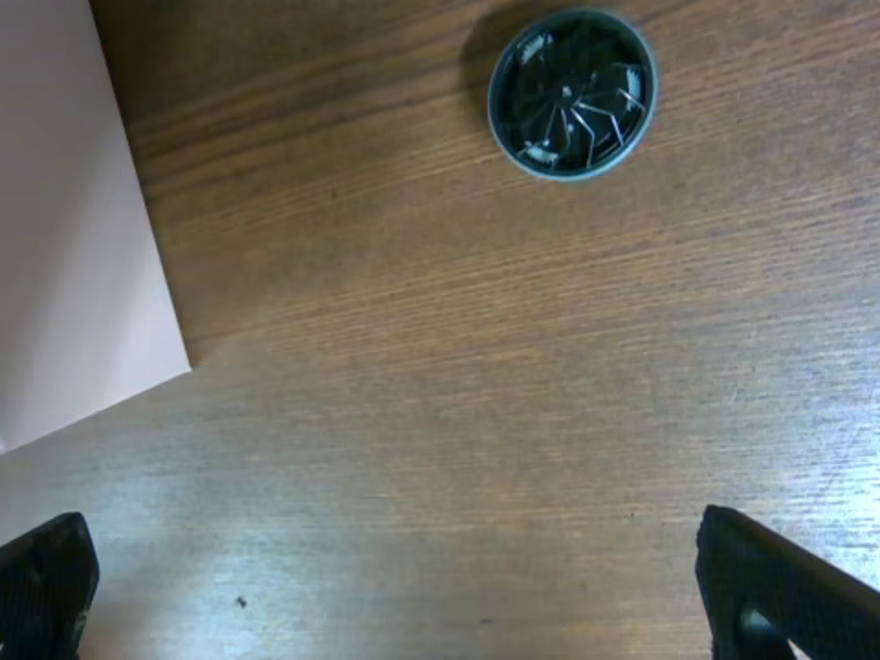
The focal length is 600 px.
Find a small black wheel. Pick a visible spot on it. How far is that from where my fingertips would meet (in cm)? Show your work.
Where the fingertips would meet: pixel (378, 546), depth ≈ 9.5 cm
Small black wheel: pixel (574, 79), depth ≈ 18.6 cm
Ahead = object depth - fingertip depth = 18.6 - 9.5 = 9.1 cm
Right of the fingertips ≈ 6.1 cm
Down from the fingertips ≈ -11.3 cm
Total distance = √(ahead² + right² + down²) = √(9.1² + 6.1² + (-11.3)²) = 15.7 cm
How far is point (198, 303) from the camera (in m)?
0.287
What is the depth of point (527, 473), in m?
0.249
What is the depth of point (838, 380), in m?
0.203
